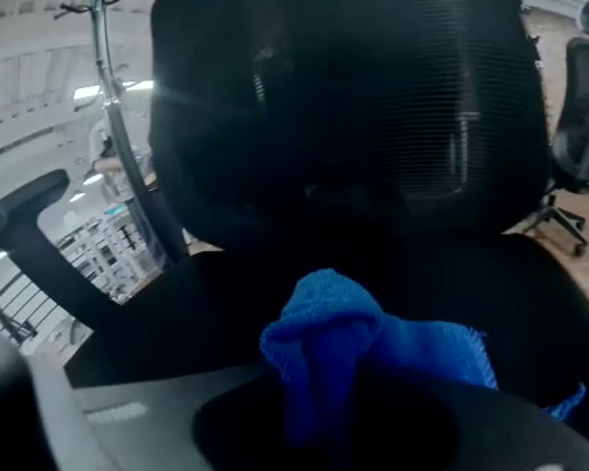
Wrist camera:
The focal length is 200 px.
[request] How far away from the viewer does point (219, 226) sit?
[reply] approximately 29.4 cm
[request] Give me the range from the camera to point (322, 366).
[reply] approximately 7.6 cm
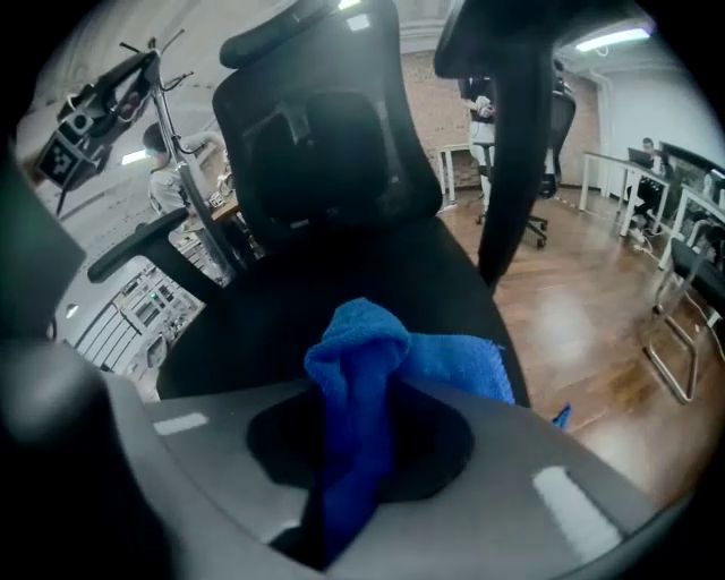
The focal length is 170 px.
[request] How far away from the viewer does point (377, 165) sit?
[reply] approximately 28.5 cm
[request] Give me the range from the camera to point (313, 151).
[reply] approximately 26.7 cm
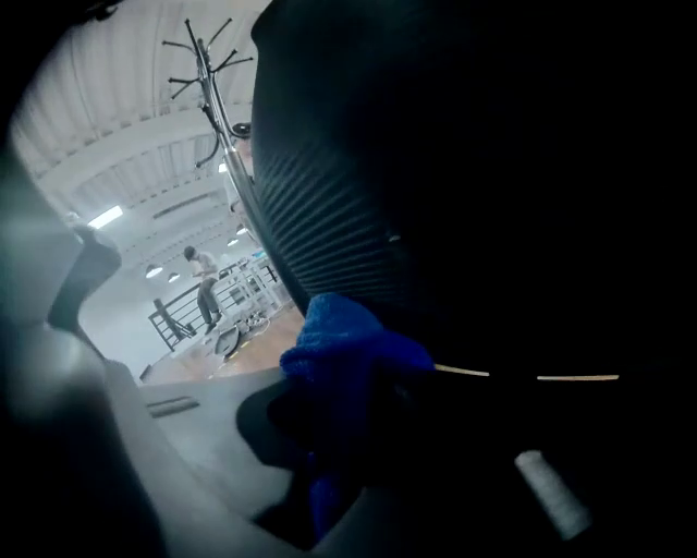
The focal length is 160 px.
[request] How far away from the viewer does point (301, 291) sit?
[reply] approximately 43.0 cm
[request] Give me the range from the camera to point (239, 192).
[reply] approximately 35.6 cm
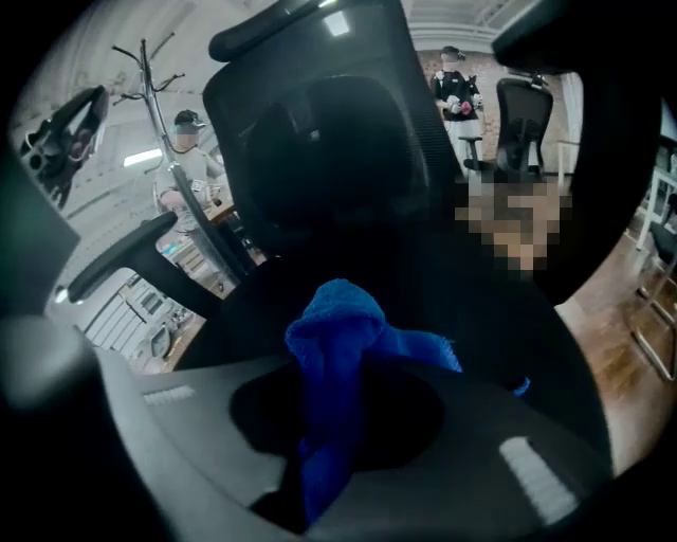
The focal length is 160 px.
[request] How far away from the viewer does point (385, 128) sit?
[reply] approximately 19.8 cm
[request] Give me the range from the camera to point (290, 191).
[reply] approximately 28.2 cm
